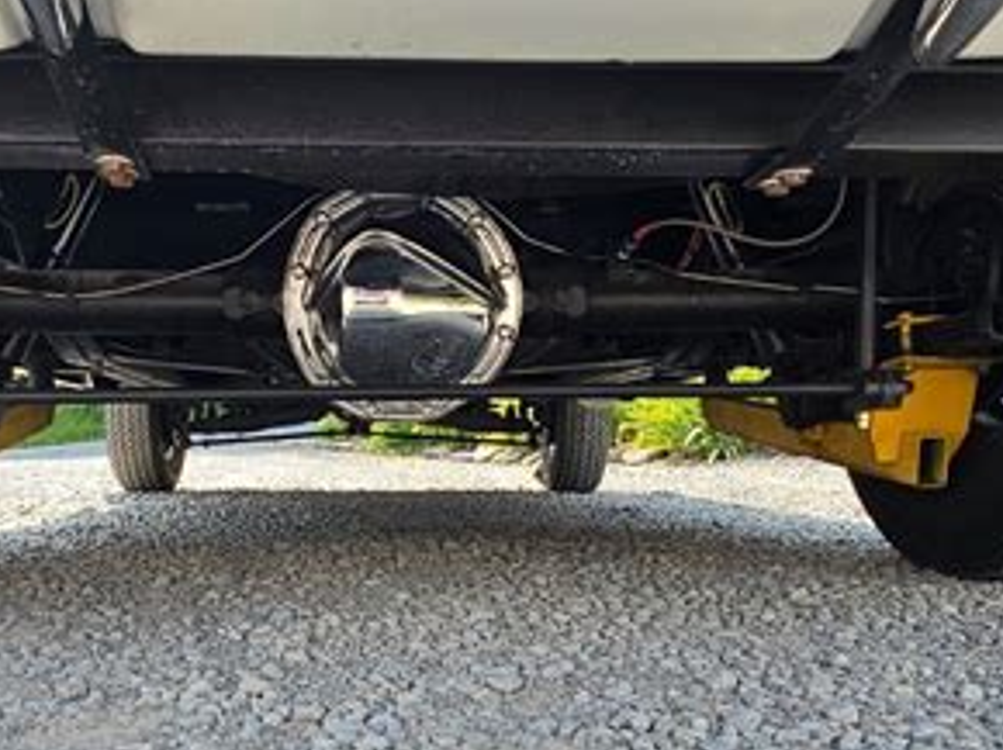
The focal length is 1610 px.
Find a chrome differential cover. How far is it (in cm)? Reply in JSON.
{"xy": [402, 298], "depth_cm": 179.1}
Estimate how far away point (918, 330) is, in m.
1.968
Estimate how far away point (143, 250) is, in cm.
210.0
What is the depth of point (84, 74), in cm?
139.2
